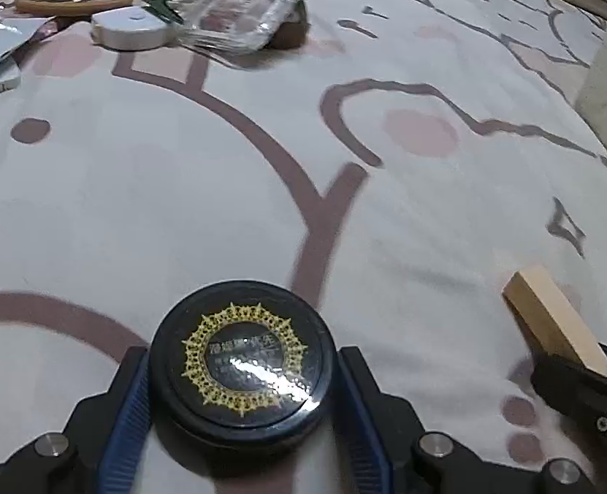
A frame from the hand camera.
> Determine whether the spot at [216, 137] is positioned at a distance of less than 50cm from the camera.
Yes.
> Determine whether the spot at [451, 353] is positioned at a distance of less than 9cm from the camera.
No.
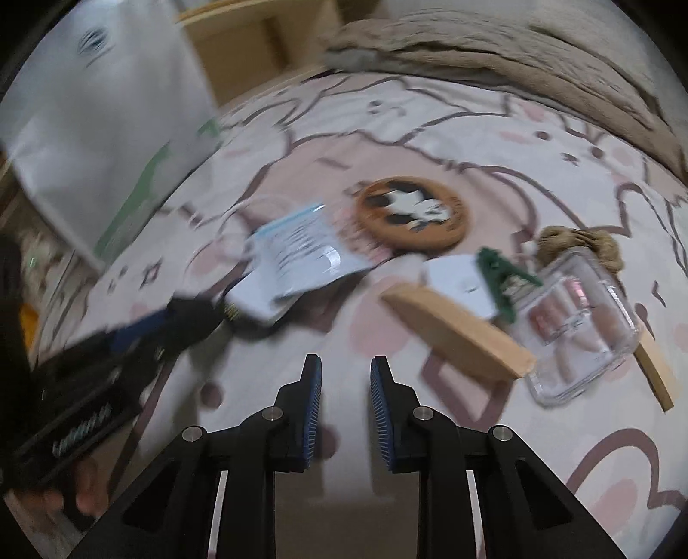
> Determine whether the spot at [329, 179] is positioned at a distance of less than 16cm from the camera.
No.
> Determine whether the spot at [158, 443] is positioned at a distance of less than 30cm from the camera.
Yes.
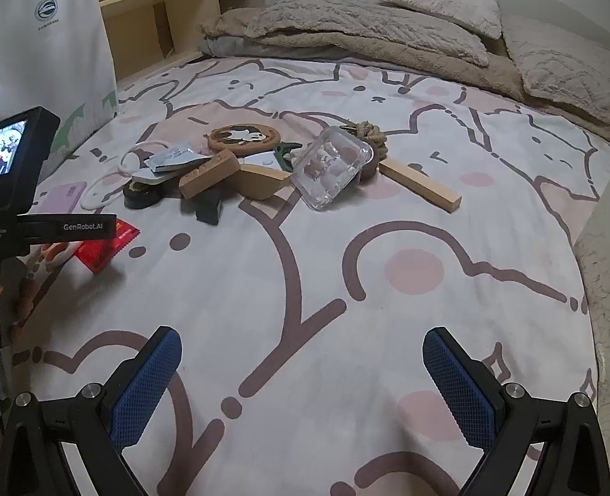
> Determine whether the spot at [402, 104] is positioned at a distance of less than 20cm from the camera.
No.
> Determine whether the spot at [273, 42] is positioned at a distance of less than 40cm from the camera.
No.
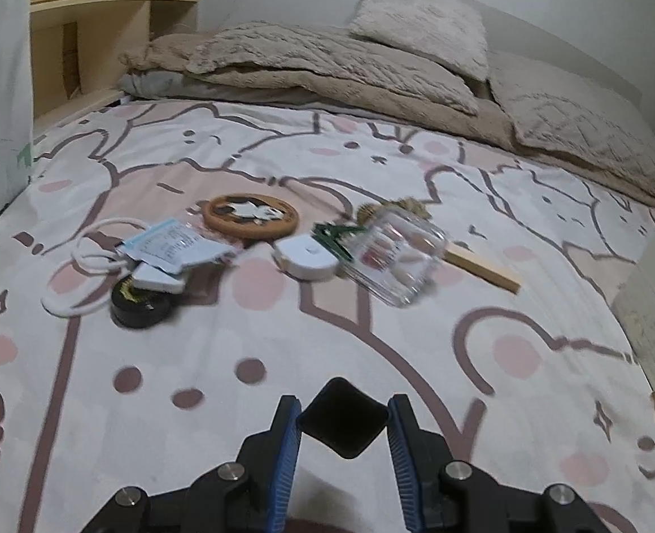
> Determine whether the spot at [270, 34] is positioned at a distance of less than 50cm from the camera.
No.
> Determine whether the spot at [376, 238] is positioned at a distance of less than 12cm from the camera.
No.
